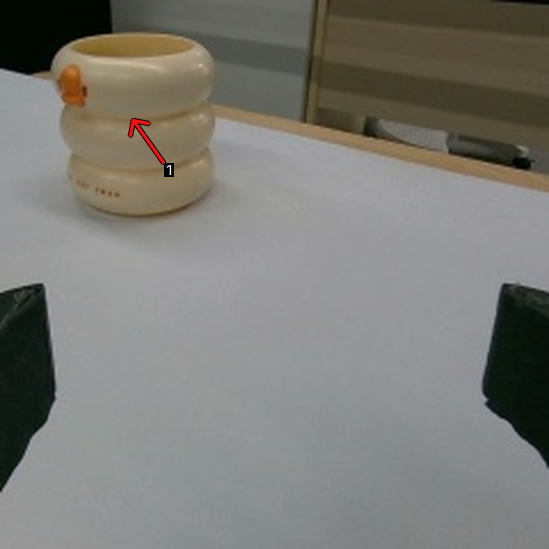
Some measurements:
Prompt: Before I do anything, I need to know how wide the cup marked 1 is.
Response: around 0.097 metres

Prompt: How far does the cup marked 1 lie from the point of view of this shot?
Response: around 0.294 metres

